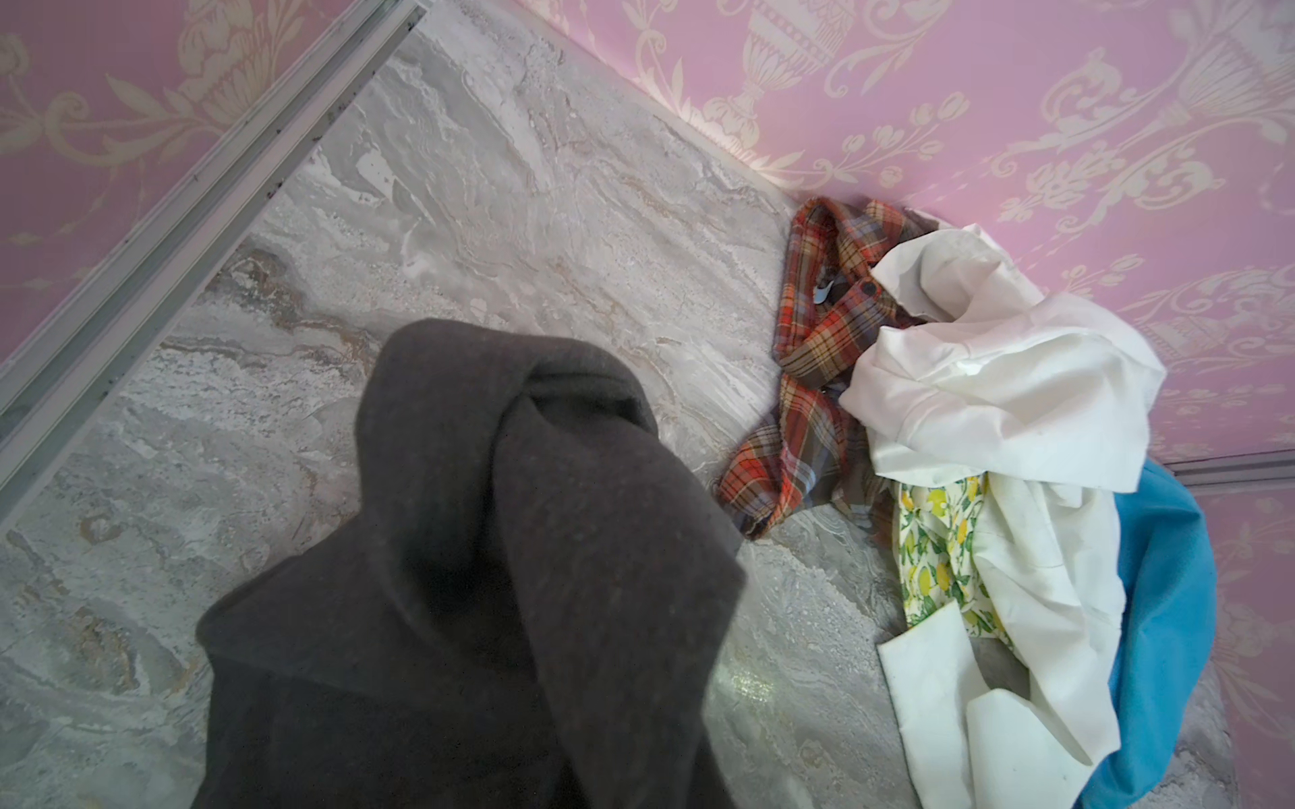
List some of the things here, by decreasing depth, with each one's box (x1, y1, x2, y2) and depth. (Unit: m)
1. blue cloth: [1080, 460, 1217, 809]; 0.409 m
2. yellow lemon print cloth: [892, 475, 1012, 648]; 0.409 m
3. plaid shirt: [716, 198, 934, 539]; 0.364 m
4. white cloth: [840, 226, 1165, 809]; 0.281 m

